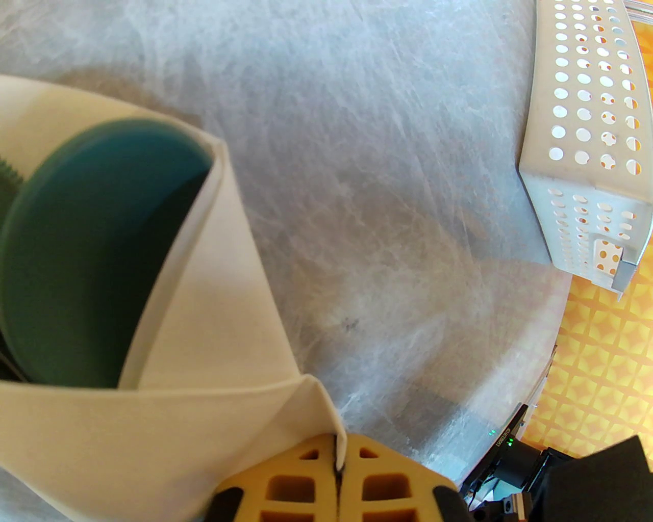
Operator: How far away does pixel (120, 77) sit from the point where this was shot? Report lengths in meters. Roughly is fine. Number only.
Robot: 0.04
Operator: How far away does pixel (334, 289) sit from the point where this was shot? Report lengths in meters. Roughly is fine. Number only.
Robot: 0.09
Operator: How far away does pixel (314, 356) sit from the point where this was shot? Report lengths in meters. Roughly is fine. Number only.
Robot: 0.09
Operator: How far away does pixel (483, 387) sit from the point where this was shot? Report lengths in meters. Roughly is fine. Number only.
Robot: 0.22
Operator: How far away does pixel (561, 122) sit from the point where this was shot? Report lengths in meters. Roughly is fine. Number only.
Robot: 0.14
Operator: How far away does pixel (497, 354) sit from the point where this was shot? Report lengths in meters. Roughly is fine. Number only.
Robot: 0.22
